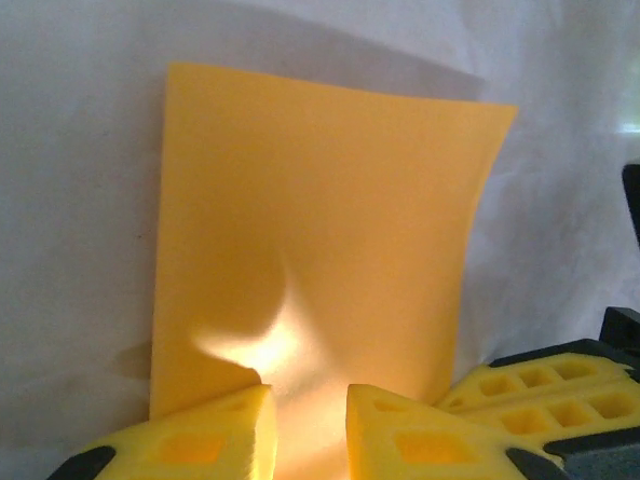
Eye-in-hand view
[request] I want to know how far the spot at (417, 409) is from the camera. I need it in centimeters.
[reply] 7.7 centimeters
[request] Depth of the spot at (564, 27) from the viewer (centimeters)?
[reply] 14.6 centimeters
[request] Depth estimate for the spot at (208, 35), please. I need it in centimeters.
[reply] 7.0 centimeters
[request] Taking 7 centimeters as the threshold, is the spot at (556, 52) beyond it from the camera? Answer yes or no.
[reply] yes
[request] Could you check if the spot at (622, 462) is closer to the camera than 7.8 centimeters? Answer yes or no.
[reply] no
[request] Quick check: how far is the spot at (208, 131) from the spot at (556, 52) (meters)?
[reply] 0.130 meters
